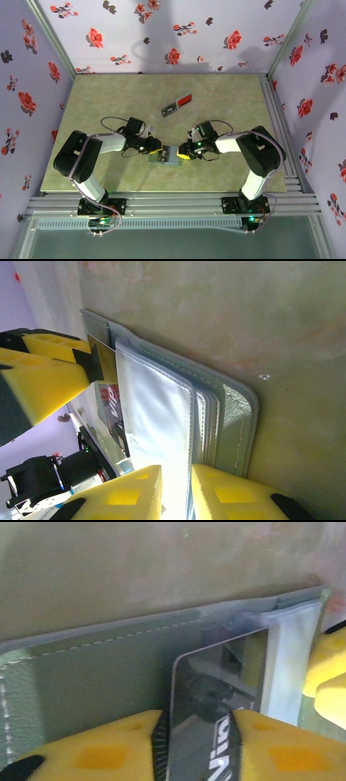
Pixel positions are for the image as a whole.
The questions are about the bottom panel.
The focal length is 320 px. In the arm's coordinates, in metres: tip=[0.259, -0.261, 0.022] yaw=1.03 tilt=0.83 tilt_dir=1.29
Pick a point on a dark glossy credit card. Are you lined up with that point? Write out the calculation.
Dark glossy credit card: at (218, 679)
Spot straight below the gripper: (177, 693)
Error right in the image ≈ 0.019 m
Error up in the image ≈ -0.003 m
Image right, in the arm's axes = (cos(yaw), sin(yaw)) = (cos(1.03), sin(1.03)) = (0.515, 0.857)
Image up, in the arm's axes = (-sin(yaw), cos(yaw)) = (-0.857, 0.515)
Move = error right · image right + error up · image up = 0.019 · (0.515, 0.857) + (-0.003) · (-0.857, 0.515) = (0.012, 0.015) m
Target = tip + move = (0.259, -0.261) + (0.012, 0.015) = (0.271, -0.246) m
Distance to move = √(0.012² + 0.015²) = 0.019 m
Lined up (within 0.02 m)? 0.019 < 0.02, so yes
